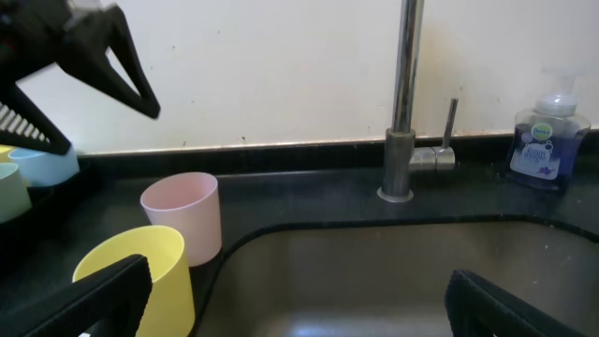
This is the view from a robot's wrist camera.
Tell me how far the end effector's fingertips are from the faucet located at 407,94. 325 mm
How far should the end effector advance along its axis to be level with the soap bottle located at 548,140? 277 mm
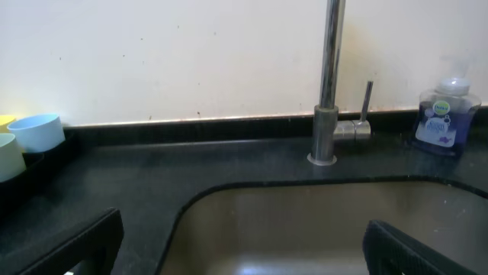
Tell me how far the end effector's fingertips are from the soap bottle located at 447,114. 393 mm
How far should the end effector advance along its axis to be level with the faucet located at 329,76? 288 mm
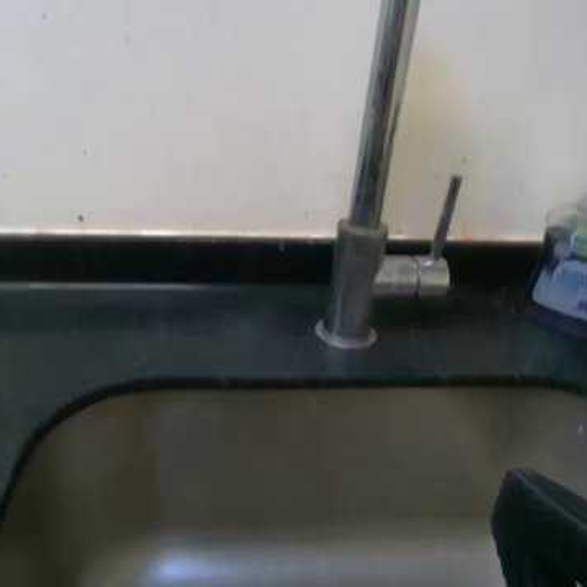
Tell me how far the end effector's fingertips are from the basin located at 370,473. 220 mm
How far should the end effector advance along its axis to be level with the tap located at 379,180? 265 mm
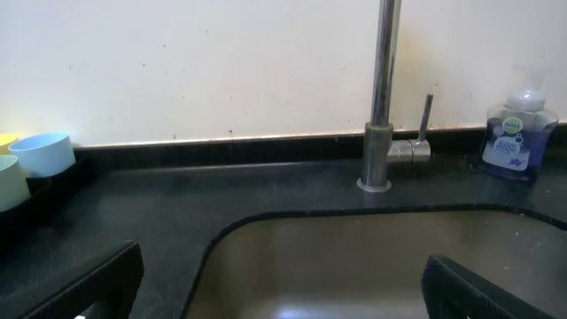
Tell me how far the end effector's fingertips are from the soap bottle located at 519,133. 394 mm
